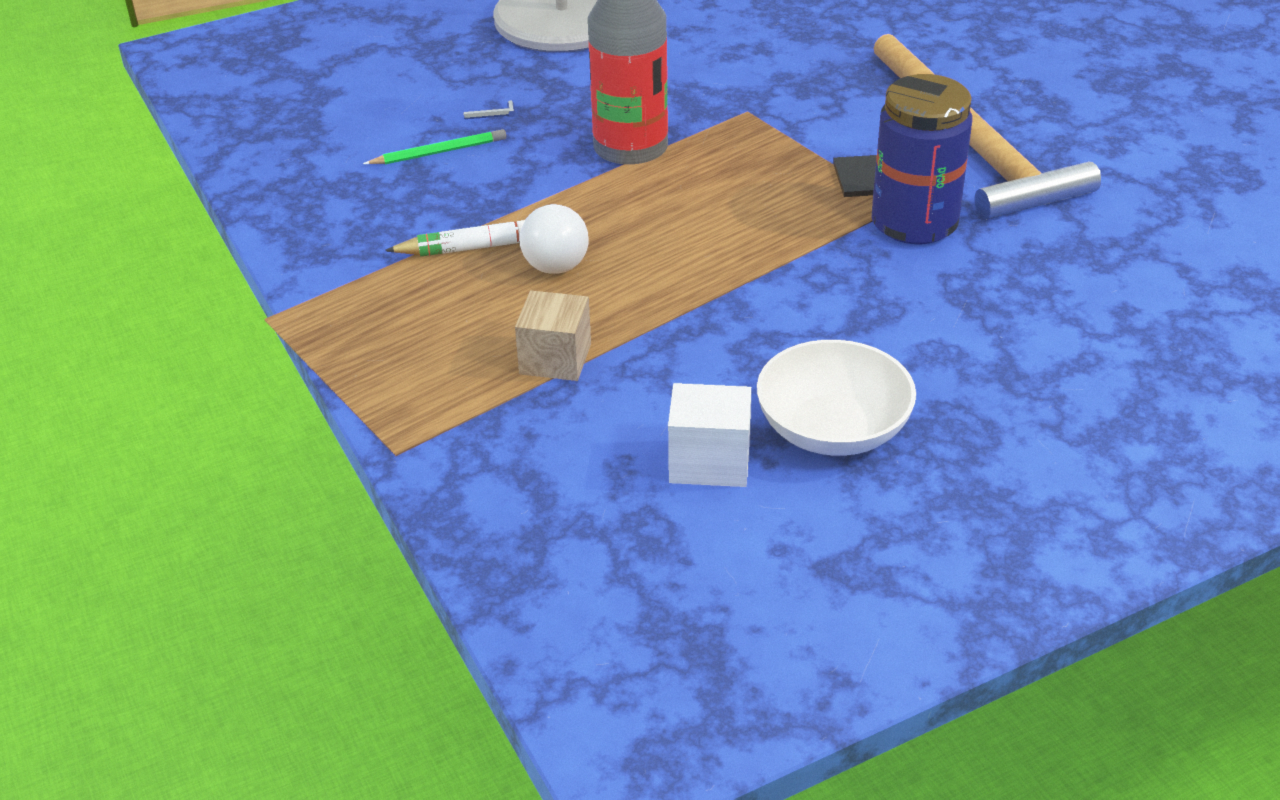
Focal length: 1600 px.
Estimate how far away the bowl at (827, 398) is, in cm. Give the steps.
Real span ~ 11.3 cm
Edges: (759, 398), (914, 398)
Apparent span = 914 - 759 = 155 px
Distance from the camera = focal length * real span / apparent span = 1600 * 11.3 / 155 = 116.6 cm
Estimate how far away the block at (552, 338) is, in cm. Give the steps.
Real span ~ 6.5 cm
Edges: (548, 377), (557, 293)
Apparent span = sqrt((557 - 548)**2 + (377 - 293)**2) = 84 px
Distance from the camera = focal length * real span / apparent span = 1600 * 6.5 / 84 = 123.8 cm
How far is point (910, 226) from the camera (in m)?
1.335
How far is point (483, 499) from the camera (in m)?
1.132
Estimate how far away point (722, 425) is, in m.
1.104
